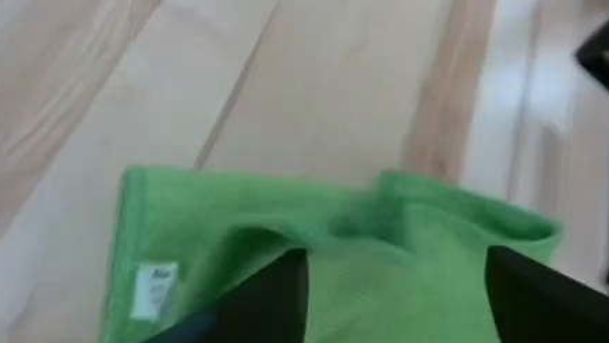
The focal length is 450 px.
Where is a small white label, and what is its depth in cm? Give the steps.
Pixel: (156, 275)
Endpoints: (150, 320), (158, 263)
Span in pixels = √((158 - 150)² + (320 - 263)²) = 58 px
Real span ≈ 2.0 cm
Depth = focal length · real span / span in pixels = 450 · 2.0 / 58 = 15.5 cm
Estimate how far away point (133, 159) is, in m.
0.174
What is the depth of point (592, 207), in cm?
31.9
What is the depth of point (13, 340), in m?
0.142
